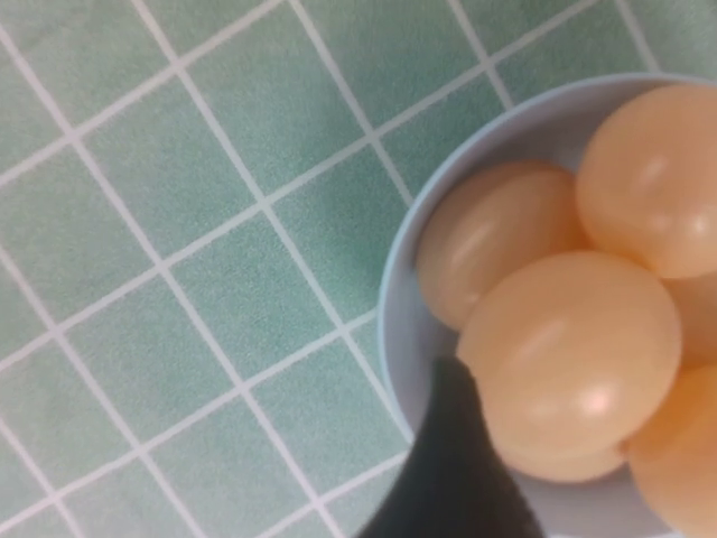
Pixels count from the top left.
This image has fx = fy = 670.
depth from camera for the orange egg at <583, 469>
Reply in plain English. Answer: Roughly 18.4 centimeters.
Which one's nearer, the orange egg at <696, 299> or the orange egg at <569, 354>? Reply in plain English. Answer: The orange egg at <569, 354>, by the look of it.
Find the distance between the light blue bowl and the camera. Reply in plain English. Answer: 18.0 centimeters.
